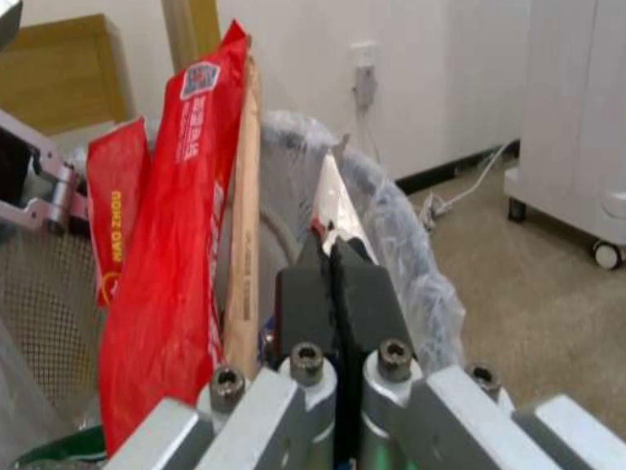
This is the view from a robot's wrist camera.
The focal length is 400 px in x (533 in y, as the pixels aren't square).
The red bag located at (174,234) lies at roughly thirteen centimetres from the camera.
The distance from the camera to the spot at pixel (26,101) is forty-three centimetres.
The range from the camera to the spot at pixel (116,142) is eighteen centimetres.
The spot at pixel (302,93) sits one hundred nine centimetres from the camera.
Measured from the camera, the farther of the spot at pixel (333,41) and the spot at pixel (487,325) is the spot at pixel (333,41).
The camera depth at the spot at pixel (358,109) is one hundred sixteen centimetres.
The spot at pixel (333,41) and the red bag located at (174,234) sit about one hundred four centimetres from each other.
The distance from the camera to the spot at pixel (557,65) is eighty-eight centimetres.
